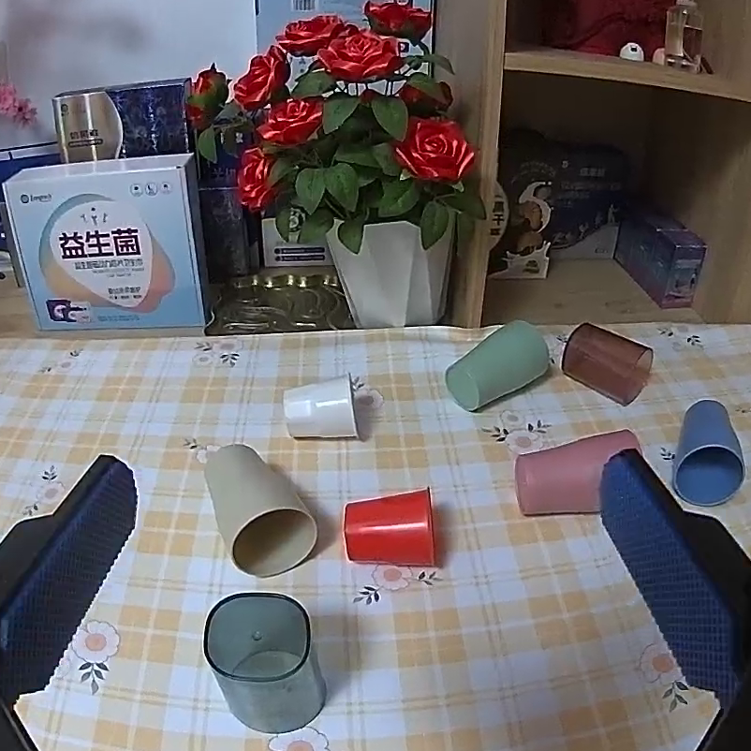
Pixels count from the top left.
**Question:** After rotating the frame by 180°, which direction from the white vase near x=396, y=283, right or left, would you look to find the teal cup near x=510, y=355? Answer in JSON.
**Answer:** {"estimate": "left"}

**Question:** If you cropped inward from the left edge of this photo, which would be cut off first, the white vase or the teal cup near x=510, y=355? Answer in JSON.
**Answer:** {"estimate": "the white vase"}

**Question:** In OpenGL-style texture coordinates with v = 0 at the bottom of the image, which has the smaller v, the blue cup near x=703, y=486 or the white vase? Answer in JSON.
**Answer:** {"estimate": "the blue cup"}

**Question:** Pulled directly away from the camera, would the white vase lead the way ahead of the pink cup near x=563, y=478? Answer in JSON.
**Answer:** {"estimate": "yes"}

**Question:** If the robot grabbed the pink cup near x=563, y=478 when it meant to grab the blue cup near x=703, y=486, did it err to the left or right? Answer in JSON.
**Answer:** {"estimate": "left"}

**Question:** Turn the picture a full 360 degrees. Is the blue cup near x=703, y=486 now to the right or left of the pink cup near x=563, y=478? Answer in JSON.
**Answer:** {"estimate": "right"}

